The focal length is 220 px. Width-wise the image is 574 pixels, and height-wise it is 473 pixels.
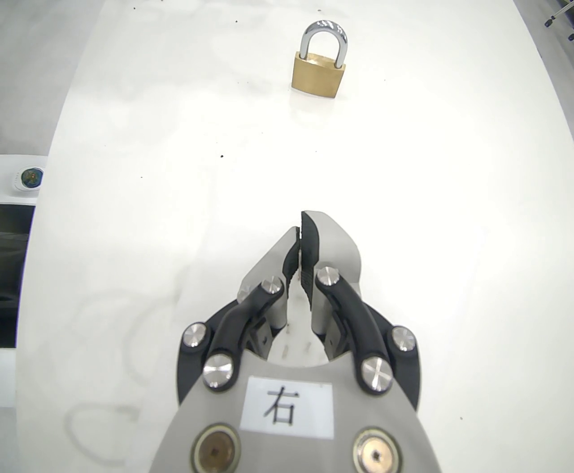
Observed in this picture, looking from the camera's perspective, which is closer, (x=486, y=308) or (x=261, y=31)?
(x=486, y=308)

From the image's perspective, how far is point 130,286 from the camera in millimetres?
153

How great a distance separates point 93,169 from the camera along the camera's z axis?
0.169 m

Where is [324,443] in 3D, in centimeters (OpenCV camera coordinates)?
(0.7, 4.7, 4.4)

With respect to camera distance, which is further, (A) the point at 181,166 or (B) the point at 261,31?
(B) the point at 261,31

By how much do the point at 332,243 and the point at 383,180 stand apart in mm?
127

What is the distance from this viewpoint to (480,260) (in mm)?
190

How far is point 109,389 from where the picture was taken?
0.136m

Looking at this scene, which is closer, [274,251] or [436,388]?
[274,251]

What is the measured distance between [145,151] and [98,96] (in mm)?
81

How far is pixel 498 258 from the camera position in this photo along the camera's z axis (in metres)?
0.193

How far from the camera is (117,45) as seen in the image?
19.7cm

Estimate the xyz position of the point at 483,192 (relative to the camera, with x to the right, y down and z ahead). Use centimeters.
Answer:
(19.0, -3.5, 20.6)

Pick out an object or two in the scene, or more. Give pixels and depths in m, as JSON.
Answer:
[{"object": "tabletop", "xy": [135, 250], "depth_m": 0.159}]

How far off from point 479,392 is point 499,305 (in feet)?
0.251

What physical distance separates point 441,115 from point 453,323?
0.671 feet

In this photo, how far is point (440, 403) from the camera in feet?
0.527

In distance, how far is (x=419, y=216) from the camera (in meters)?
0.192
